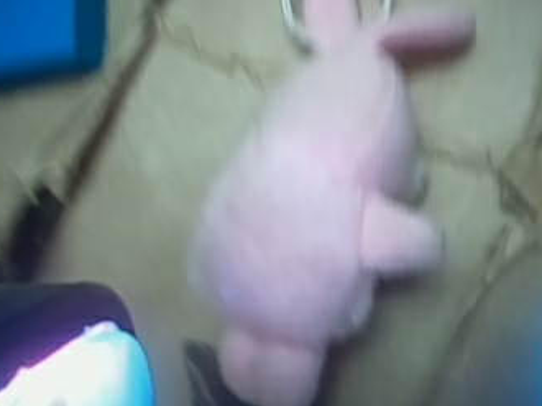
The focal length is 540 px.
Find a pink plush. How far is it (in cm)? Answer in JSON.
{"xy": [303, 224], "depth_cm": 9.9}
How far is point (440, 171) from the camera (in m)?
0.13
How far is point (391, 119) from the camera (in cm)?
10.7
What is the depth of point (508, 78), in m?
0.13
